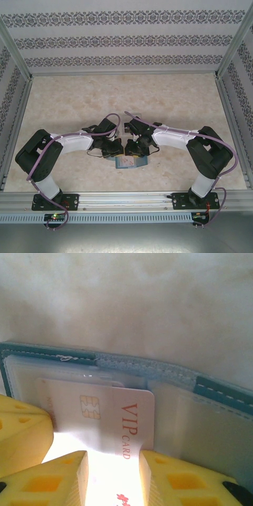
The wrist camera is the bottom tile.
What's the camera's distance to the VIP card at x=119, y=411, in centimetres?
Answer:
8.7 centimetres.
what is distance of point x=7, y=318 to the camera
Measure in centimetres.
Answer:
9.7 centimetres.
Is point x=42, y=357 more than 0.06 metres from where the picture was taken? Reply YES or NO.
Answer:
YES.
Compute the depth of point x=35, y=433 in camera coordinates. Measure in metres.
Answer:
0.085 metres.
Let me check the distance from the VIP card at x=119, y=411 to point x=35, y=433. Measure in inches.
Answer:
1.4 inches.
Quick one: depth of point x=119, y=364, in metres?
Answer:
0.083 metres.
